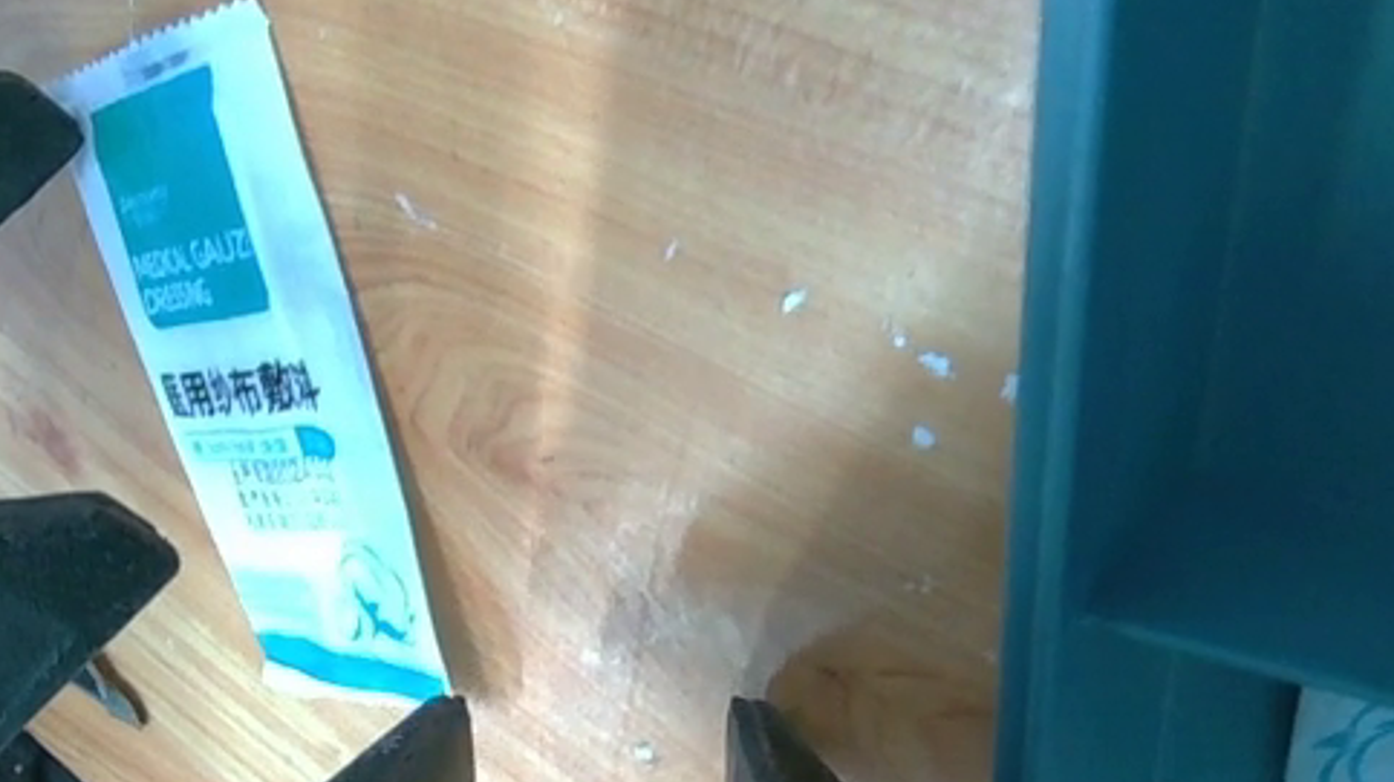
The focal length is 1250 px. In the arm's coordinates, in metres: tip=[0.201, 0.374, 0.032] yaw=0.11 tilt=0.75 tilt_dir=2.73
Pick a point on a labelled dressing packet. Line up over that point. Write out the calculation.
Labelled dressing packet: at (194, 168)
Going straight down, the gripper lands at: (662, 679)
Gap right in the picture ~ -0.078 m
Gap up in the picture ~ 0.054 m
Picture right, in the arm's axes = (cos(yaw), sin(yaw)) = (cos(0.11), sin(0.11)) = (0.994, 0.110)
Picture up, in the arm's axes = (-sin(yaw), cos(yaw)) = (-0.110, 0.994)
Move = gap right * picture right + gap up * picture up = -0.078 * (0.994, 0.110) + 0.054 * (-0.110, 0.994) = (-0.083, 0.045) m
Target = tip + move = (0.201, 0.374) + (-0.083, 0.045) = (0.118, 0.419) m
Distance to move = sqrt((-0.083)**2 + 0.045**2) = 0.094 m
Lined up before moving (within 0.02 m)? 0.094 >= 0.02, so no
